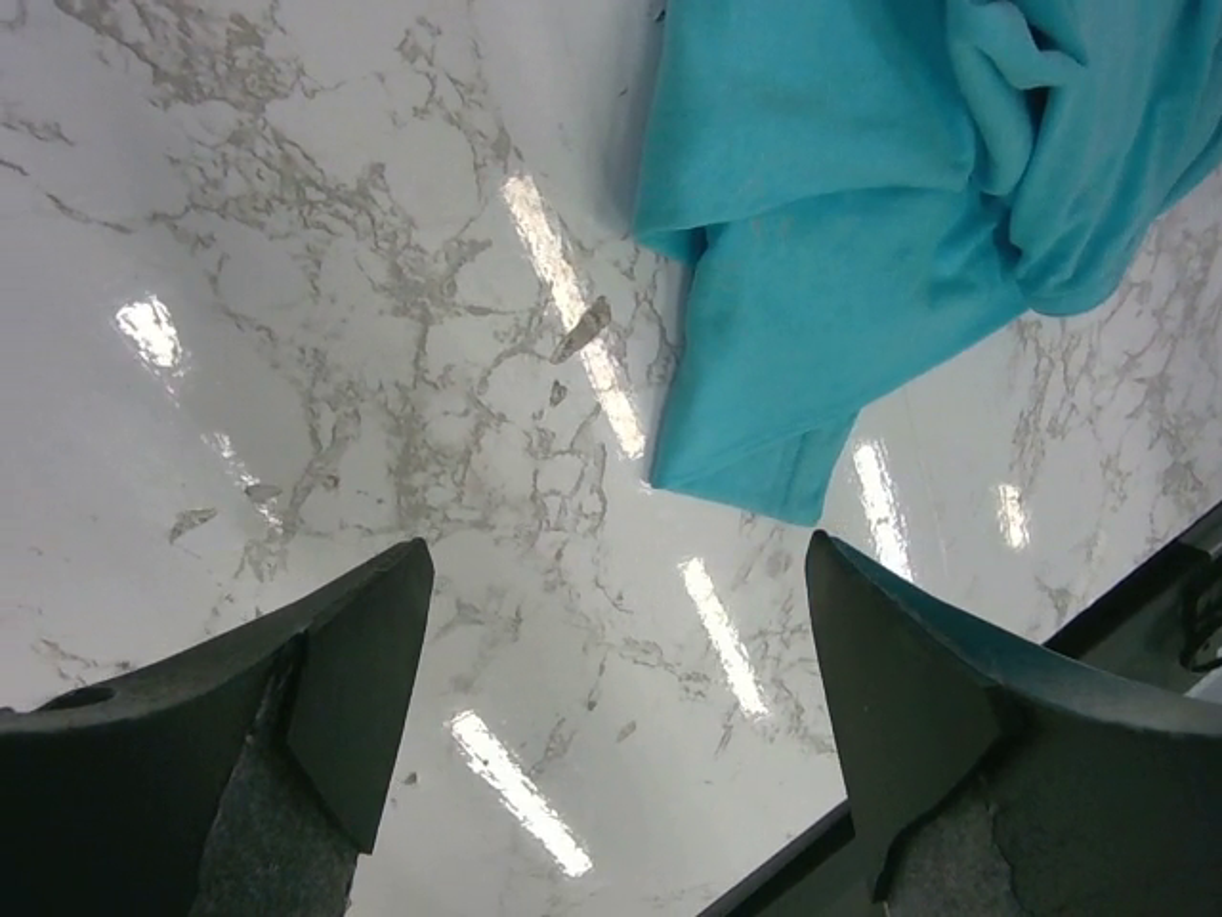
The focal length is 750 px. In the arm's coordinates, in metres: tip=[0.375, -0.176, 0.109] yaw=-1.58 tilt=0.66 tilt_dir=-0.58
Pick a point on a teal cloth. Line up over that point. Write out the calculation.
Teal cloth: pixel (881, 176)
Spot straight below the gripper: (494, 423)
Gap right in the image ≈ 0.129 m
Gap up in the image ≈ 0.074 m
Image right, in the arm's axes = (cos(yaw), sin(yaw)) = (cos(-1.58), sin(-1.58)) = (-0.009, -1.000)
Image up, in the arm's axes = (-sin(yaw), cos(yaw)) = (1.000, -0.009)
Move = gap right × image right + gap up × image up = 0.129 × (-0.009, -1.000) + 0.074 × (1.000, -0.009) = (0.073, -0.130) m
Target = tip + move = (0.375, -0.176) + (0.073, -0.130) = (0.448, -0.306) m
Distance to move = √(0.073² + (-0.130)²) = 0.149 m
Lined up before moving (within 0.02 m)? 0.149 ≥ 0.02, so no
